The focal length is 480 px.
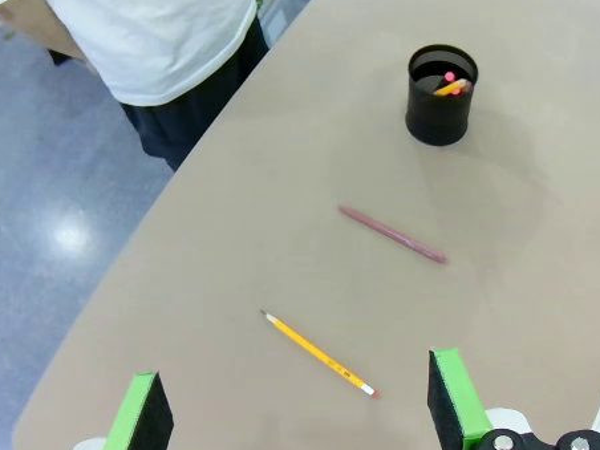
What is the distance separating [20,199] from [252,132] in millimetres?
1746

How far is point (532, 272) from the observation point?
50.7 cm

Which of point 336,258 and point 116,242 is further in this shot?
point 116,242

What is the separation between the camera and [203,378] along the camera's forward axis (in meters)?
0.519

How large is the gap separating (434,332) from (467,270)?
0.268ft

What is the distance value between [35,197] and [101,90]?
1.944 feet

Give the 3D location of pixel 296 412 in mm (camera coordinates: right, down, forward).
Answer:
(-3, 200, 488)

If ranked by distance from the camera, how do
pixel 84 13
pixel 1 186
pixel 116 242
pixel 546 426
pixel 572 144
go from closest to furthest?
pixel 546 426 < pixel 572 144 < pixel 84 13 < pixel 116 242 < pixel 1 186

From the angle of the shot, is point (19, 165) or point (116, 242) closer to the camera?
point (116, 242)

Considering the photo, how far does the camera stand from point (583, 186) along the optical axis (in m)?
0.539

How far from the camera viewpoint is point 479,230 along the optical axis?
540 mm

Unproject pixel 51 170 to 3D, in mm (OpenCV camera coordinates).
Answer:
(-1112, -250, 1954)

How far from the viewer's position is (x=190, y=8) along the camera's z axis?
0.740m

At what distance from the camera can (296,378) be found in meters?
0.504

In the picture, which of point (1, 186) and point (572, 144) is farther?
point (1, 186)

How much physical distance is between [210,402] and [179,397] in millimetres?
38

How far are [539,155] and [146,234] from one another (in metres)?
0.521

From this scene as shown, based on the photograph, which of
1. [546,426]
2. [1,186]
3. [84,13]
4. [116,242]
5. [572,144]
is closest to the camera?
[546,426]

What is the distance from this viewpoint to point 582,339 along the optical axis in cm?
46.5

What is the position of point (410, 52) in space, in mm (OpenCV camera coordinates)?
(163, -254, 666)

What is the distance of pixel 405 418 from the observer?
1.533ft

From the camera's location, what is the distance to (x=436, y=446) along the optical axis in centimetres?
44.9

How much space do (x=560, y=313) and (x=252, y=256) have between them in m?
0.366
